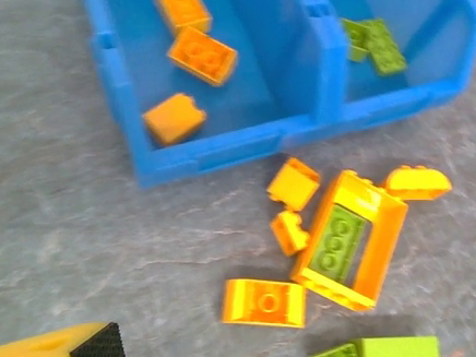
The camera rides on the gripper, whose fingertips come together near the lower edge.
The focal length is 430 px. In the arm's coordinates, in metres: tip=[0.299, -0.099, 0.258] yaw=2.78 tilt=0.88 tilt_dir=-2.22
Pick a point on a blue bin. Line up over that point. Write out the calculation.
Blue bin: pixel (308, 42)
Spot straight below the gripper: (200, 352)
Offset right in the image ≈ 0.052 m
Offset up in the image ≈ 0.213 m
Image right, in the arm's axes = (cos(yaw), sin(yaw)) = (cos(2.78), sin(2.78)) = (-0.935, 0.354)
Image up, in the arm's axes = (-sin(yaw), cos(yaw)) = (-0.354, -0.935)
Move = offset right × image right + offset up × image up = 0.052 × (-0.935, 0.354) + 0.213 × (-0.354, -0.935) = (-0.124, -0.181) m
Target = tip + move = (0.299, -0.099) + (-0.124, -0.181) = (0.175, -0.280) m
Length of the move = √((-0.124)² + (-0.181)²) = 0.219 m
Lined up already (within 0.02 m)? 0.219 ≥ 0.02, so no
